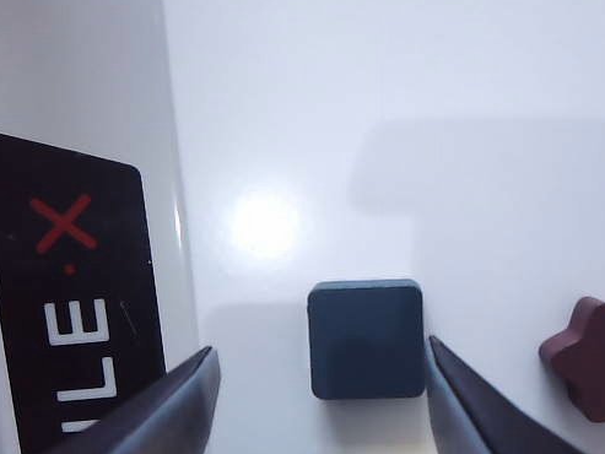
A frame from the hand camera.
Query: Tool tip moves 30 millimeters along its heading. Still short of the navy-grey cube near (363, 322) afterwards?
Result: no
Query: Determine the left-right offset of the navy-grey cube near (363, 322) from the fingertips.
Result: It's 0.4 inches to the right.
